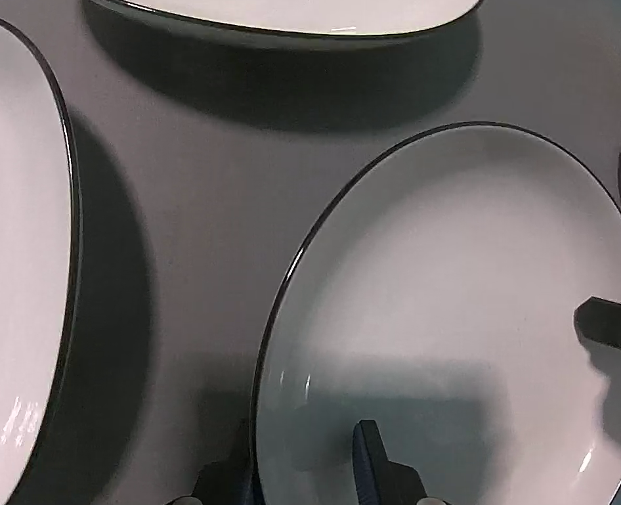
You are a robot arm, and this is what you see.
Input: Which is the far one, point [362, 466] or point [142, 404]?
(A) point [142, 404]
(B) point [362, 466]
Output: (A) point [142, 404]
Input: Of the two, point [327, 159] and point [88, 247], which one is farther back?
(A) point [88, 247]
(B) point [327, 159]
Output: (B) point [327, 159]
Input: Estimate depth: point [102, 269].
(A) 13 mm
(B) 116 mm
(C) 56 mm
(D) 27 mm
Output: (B) 116 mm
